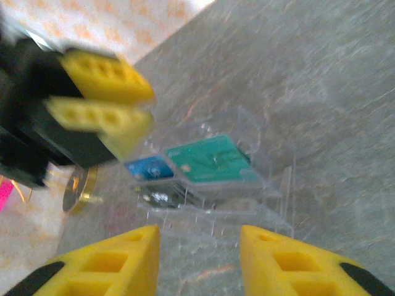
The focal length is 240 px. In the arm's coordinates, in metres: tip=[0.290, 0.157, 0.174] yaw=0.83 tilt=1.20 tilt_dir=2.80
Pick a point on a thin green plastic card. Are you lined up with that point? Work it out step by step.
Thin green plastic card: at (212, 159)
Going straight down, the gripper lands at: (343, 269)
Error right in the picture ≈ -0.060 m
Error up in the picture ≈ 0.090 m
Picture right, in the arm's axes = (cos(yaw), sin(yaw)) = (cos(0.83), sin(0.83)) = (0.675, 0.738)
Picture up, in the arm's axes = (-sin(yaw), cos(yaw)) = (-0.738, 0.675)
Move = error right * picture right + error up * picture up = -0.060 * (0.675, 0.738) + 0.090 * (-0.738, 0.675) = (-0.107, 0.016) m
New position = tip + move = (0.290, 0.157) + (-0.107, 0.016) = (0.183, 0.173) m
Length of the move = sqrt((-0.107)^2 + 0.016^2) = 0.108 m
Lined up (within 0.02 m)? 0.108 >= 0.02, so no
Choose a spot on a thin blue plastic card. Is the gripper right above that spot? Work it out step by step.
Thin blue plastic card: at (149, 168)
Going straight down, the gripper lands at: (343, 269)
Error right in the picture ≈ -0.158 m
Error up in the picture ≈ 0.116 m
Picture right, in the arm's axes = (cos(yaw), sin(yaw)) = (cos(0.83), sin(0.83)) = (0.675, 0.738)
Picture up, in the arm's axes = (-sin(yaw), cos(yaw)) = (-0.738, 0.675)
Move = error right * picture right + error up * picture up = -0.158 * (0.675, 0.738) + 0.116 * (-0.738, 0.675) = (-0.192, -0.038) m
New position = tip + move = (0.290, 0.157) + (-0.192, -0.038) = (0.098, 0.119) m
Length of the move = sqrt((-0.192)^2 + (-0.038)^2) = 0.196 m
Lined up (within 0.02 m)? 0.196 >= 0.02, so no
